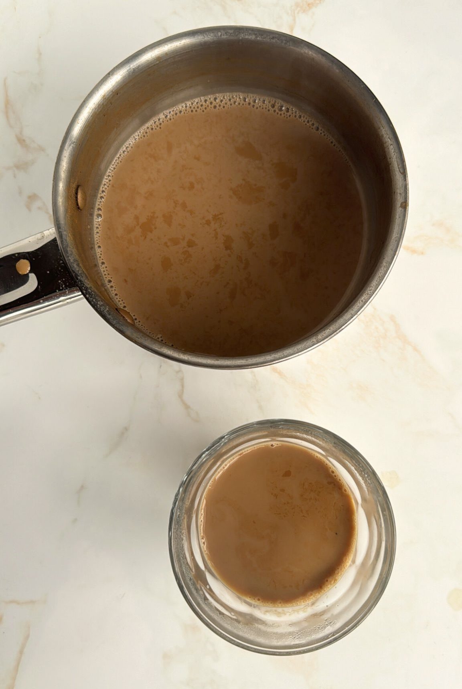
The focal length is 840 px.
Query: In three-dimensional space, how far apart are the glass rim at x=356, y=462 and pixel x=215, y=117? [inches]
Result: about 5.4 in
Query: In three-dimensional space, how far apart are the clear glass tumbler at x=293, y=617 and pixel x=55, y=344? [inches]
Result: about 5.4 in
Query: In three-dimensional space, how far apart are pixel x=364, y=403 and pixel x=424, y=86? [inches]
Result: about 4.9 in
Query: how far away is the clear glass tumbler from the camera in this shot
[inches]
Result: about 12.2 in
